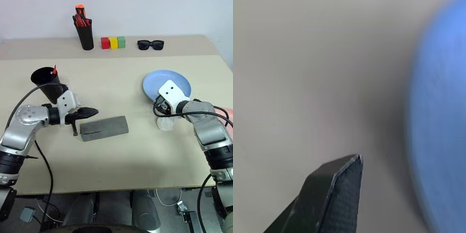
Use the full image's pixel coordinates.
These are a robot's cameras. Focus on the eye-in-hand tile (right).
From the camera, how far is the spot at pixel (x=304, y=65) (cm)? Around 15.9 centimetres.
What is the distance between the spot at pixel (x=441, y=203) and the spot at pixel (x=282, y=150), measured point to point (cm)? Roughly 6.6 centimetres.
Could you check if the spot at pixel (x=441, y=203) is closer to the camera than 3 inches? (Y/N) N
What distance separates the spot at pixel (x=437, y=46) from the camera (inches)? About 6.5 inches from the camera.
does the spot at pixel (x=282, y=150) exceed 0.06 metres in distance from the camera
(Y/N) Y
